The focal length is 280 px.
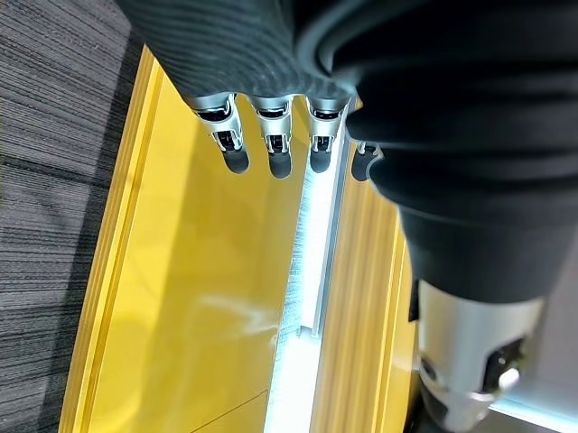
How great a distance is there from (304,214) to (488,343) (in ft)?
2.423

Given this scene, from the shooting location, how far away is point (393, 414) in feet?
0.645

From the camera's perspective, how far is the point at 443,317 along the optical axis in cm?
7.2

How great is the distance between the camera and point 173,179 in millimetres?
339

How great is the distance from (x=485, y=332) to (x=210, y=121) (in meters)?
0.129

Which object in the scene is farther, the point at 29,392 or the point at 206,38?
the point at 29,392

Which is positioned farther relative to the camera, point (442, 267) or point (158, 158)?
point (158, 158)

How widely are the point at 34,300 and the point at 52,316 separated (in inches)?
1.47

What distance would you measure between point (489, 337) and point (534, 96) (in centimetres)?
5.6

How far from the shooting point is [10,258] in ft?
1.338

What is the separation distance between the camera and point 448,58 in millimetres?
45

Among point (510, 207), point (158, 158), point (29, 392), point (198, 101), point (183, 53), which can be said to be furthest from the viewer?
point (29, 392)

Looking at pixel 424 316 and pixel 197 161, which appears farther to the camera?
pixel 197 161

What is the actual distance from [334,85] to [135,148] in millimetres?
266

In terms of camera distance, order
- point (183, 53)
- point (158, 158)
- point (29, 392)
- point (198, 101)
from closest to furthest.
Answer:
point (183, 53) < point (198, 101) < point (158, 158) < point (29, 392)

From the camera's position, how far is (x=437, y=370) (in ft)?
0.267

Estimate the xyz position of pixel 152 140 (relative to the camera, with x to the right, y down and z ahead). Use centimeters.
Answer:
(-15.1, -9.8, 29.9)

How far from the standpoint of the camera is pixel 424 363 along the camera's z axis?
3.30 inches

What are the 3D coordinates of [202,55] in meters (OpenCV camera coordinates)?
(-0.024, -0.046, 0.073)

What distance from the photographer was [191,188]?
37.4 cm

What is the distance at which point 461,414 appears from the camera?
9.5 centimetres

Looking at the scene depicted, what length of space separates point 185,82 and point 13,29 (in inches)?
20.87

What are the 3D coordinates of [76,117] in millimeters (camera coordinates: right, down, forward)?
(-356, -188, 460)
